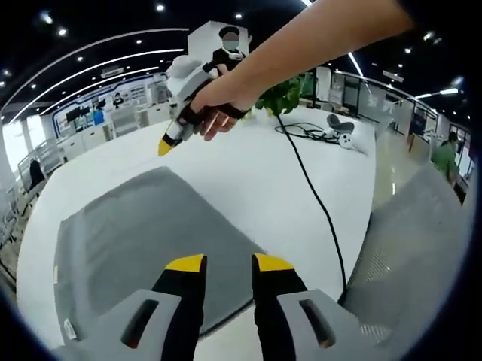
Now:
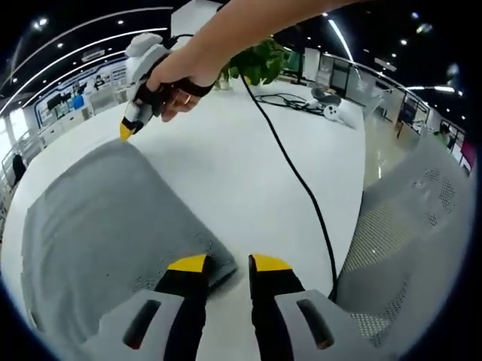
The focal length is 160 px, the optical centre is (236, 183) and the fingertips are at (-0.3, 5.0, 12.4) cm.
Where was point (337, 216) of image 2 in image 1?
[348, 236]
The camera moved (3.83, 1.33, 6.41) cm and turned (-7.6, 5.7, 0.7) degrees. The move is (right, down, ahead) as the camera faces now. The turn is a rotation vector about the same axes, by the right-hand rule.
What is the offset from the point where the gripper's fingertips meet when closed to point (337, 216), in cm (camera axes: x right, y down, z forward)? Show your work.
In image 1: (348, 236)
Lens distortion: too large to triangulate
Estimated depth ≈ 17.1 cm
Right of the camera ≈ 12.9 cm
Down from the camera ≈ 4.3 cm
Offset = (right, down, depth) - fingertips = (12.9, 4.3, 17.1) - (-0.3, 5.0, 12.4) = (13.2, -0.7, 4.7) cm
Is that point where the fingertips would close? no
